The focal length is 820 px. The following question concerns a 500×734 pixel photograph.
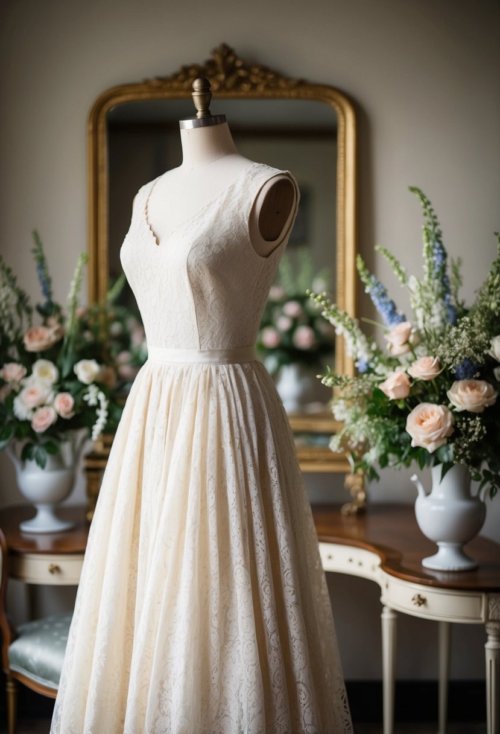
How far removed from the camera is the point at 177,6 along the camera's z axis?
9.59ft

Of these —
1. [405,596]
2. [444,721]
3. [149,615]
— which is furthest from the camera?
[444,721]

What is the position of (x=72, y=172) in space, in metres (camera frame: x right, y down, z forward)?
(-0.65, -0.71, 2.99)

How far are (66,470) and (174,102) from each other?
1342mm

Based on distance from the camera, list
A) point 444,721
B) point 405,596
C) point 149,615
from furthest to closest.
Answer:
point 444,721 > point 405,596 > point 149,615

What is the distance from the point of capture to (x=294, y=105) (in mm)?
2910

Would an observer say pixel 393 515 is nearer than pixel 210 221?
No

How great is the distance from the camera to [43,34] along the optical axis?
2.94 metres

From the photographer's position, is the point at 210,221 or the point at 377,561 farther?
the point at 377,561

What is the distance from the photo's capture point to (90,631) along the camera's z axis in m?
1.68

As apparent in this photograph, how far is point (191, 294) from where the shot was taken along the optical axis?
1633 millimetres

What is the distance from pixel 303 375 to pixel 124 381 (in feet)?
2.12

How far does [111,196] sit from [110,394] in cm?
77

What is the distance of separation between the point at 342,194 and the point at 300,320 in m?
0.47

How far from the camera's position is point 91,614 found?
1685mm

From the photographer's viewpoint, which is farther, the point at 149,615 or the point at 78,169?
the point at 78,169

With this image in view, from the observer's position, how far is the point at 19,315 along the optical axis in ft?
8.79

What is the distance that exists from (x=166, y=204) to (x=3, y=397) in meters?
1.15

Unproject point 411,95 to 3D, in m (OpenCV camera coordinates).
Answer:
(0.58, -0.97, 2.93)

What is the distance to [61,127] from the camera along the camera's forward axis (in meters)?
2.97

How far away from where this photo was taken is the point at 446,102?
9.59ft

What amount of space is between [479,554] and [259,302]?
1189 millimetres

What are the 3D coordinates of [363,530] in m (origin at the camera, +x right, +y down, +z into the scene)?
(0.37, 0.53, 2.65)
